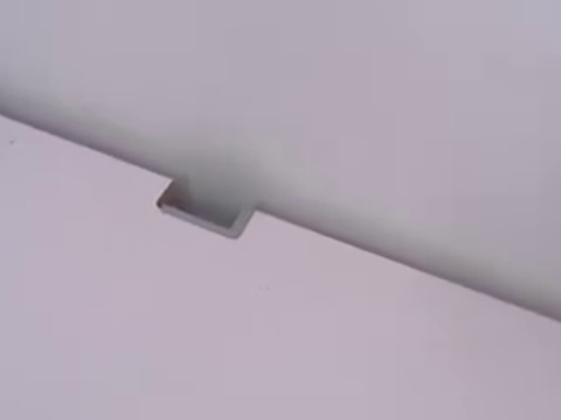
How much distance lies between the point at 440,404 and the point at 444,328, point to point? (in millimeters) 55
Estimate the distance that separates the point at 544,148 and the point at 506,194. (in millimeters) 45
What's the distance to the point at 440,404 from the camera position? (in millimeters) 419
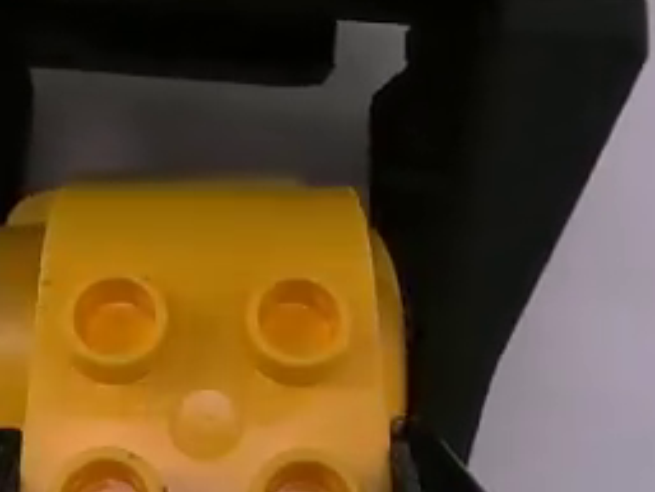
How much distance lies between the point at 477,105 and the point at 396,6, point to point? (in millimeters) 15
Estimate the distance that separates the point at 516,233 and the point at 653,16. (in millimeters) 112
What's the distance to the point at 615,353 from the camera position? (in millimeters) 173
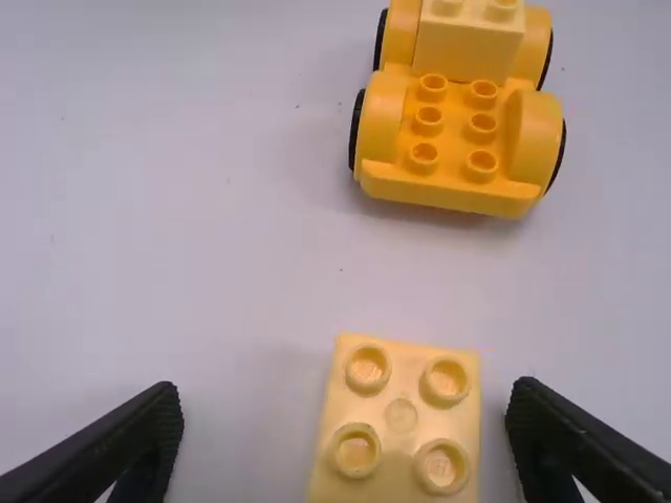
How much distance lies between the point at 558,281 and the point at 337,329, point to point? (in millimeters) 67
Estimate the distance that separates the point at 176,138 and the point at 332,16. (in millimeters) 100
What's the distance to the point at 337,329 from the camera position? (in millimeters) 113
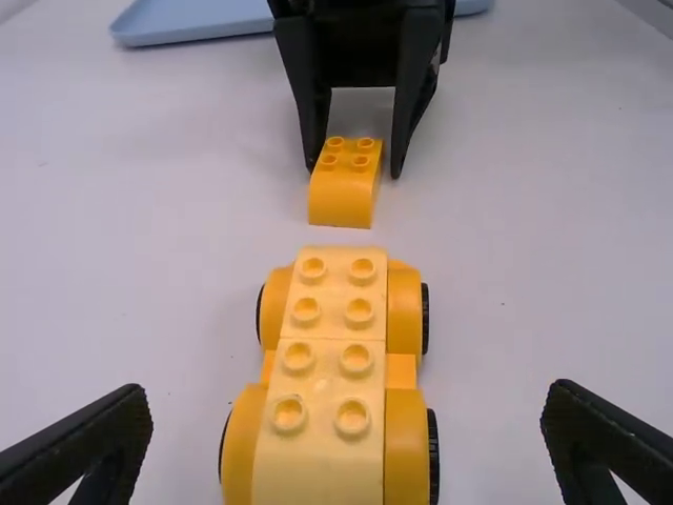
How much distance lies between the point at 602,27 and the point at 334,356, point to point? (in millimeters) 391
Estimate the distance that separates the point at 57,27 and the point at 334,108. (in millimeters) 395
What's the distance to the point at 226,389 from the camera position? (in millimeters) 154
